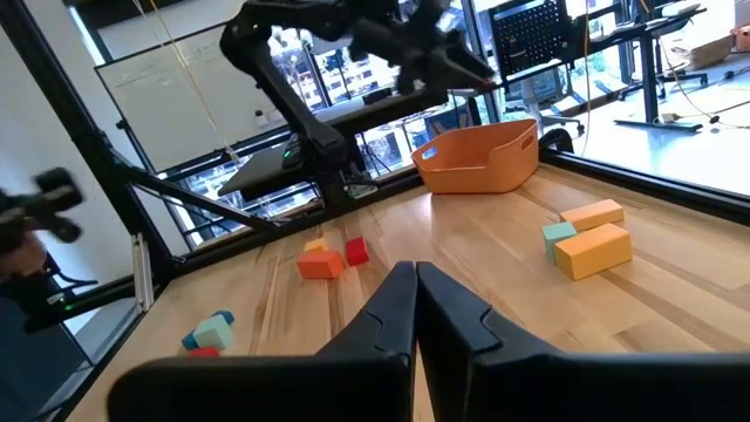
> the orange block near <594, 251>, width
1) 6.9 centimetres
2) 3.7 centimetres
2
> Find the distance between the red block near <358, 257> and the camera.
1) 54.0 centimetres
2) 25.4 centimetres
1
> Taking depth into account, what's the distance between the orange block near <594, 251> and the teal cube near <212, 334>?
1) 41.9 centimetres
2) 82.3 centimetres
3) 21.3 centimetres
1
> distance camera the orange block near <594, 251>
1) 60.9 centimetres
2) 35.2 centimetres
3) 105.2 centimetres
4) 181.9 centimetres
2
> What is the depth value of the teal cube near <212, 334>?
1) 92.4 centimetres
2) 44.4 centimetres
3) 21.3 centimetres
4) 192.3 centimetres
2
